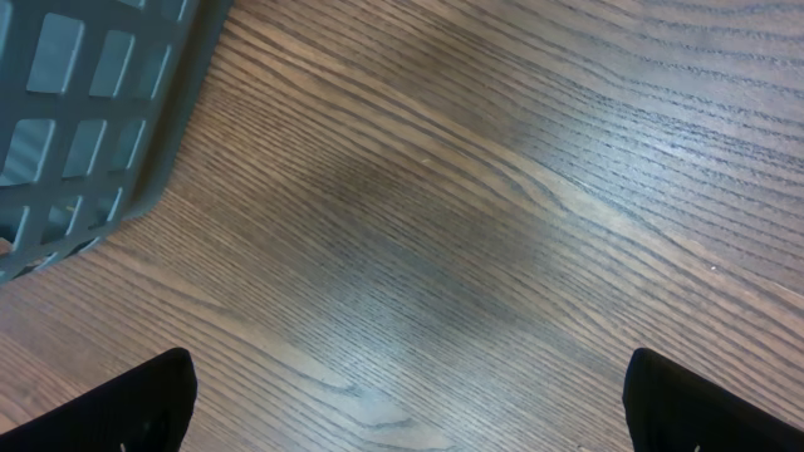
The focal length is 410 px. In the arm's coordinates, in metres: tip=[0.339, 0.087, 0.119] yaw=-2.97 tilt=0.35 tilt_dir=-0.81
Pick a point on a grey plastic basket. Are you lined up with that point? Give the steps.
Grey plastic basket: at (91, 139)
Where the gripper would land: (450, 250)
Error right in the picture ~ -0.159 m
Error up in the picture ~ 0.057 m
Picture right, in the arm's axes = (cos(yaw), sin(yaw)) = (cos(-2.97), sin(-2.97)) = (-0.985, -0.171)
Picture up, in the arm's axes = (-sin(yaw), cos(yaw)) = (0.171, -0.985)
Move = error right * picture right + error up * picture up = -0.159 * (-0.985, -0.171) + 0.057 * (0.171, -0.985) = (0.166, -0.029) m
Target = tip + move = (0.339, 0.087) + (0.166, -0.029) = (0.505, 0.058) m
Length of the move = sqrt(0.166**2 + (-0.029)**2) = 0.169 m
Lined up (within 0.02 m)? 0.169 >= 0.02, so no
